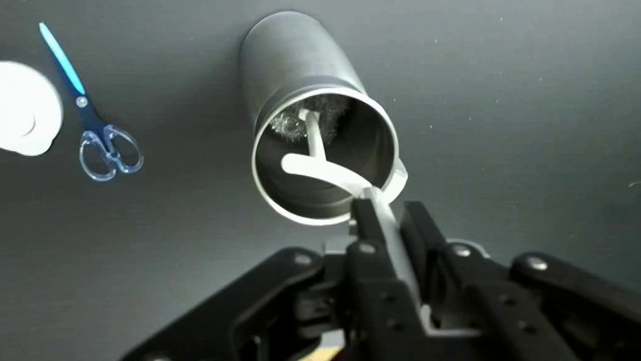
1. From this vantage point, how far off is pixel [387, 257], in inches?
4.9in
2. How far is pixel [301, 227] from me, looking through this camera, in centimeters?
55.7cm
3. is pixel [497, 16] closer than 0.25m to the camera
no
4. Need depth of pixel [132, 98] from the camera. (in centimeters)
45.0cm
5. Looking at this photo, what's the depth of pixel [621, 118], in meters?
0.554m
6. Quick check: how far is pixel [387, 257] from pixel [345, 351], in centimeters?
3.8cm
